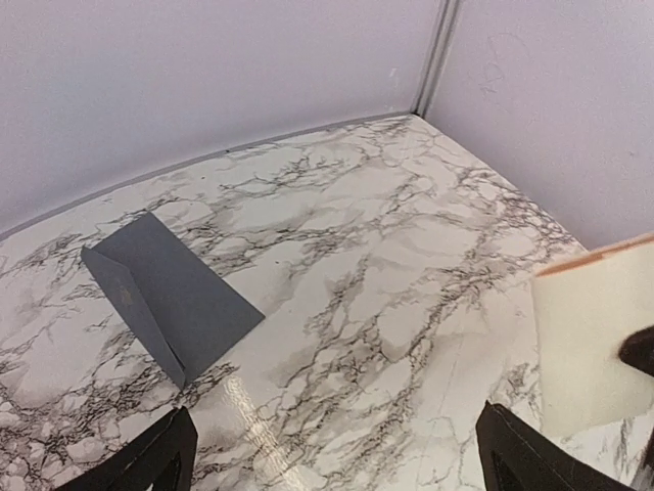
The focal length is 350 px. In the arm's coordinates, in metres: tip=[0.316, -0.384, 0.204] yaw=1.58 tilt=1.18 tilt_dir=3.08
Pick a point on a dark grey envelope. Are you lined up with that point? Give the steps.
Dark grey envelope: at (187, 316)
Where the gripper would land if lowered vertically: (298, 481)
Gap right in the image ~ -0.118 m
Gap up in the image ~ 0.146 m
Image right, in the arm's axes = (cos(yaw), sin(yaw)) = (cos(1.58), sin(1.58)) = (-0.009, 1.000)
Image up, in the arm's axes = (-sin(yaw), cos(yaw)) = (-1.000, -0.009)
Move = gap right * image right + gap up * image up = -0.118 * (-0.009, 1.000) + 0.146 * (-1.000, -0.009) = (-0.145, -0.119) m
Goal = tip + move = (0.316, -0.384) + (-0.145, -0.119) = (0.171, -0.503) m
Length of the move = sqrt((-0.145)**2 + (-0.119)**2) = 0.188 m
Lined up (within 0.02 m)? 0.188 >= 0.02, so no
